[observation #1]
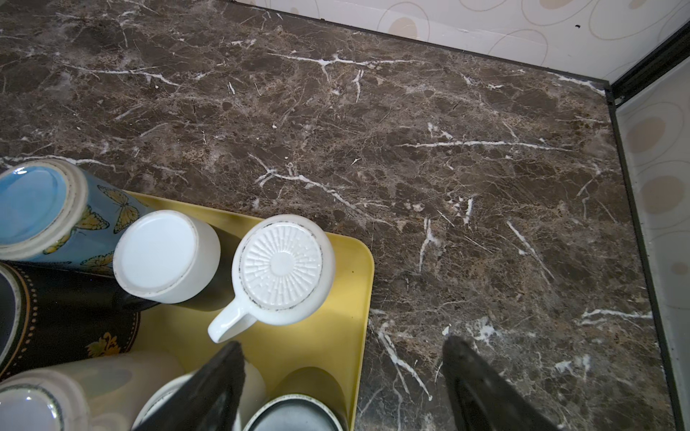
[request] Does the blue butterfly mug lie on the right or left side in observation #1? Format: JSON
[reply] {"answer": "left"}
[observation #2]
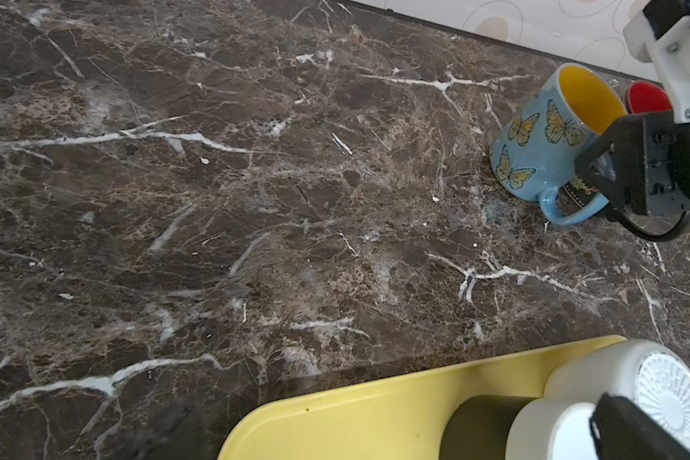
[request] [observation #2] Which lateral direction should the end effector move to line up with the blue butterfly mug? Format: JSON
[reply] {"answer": "right"}
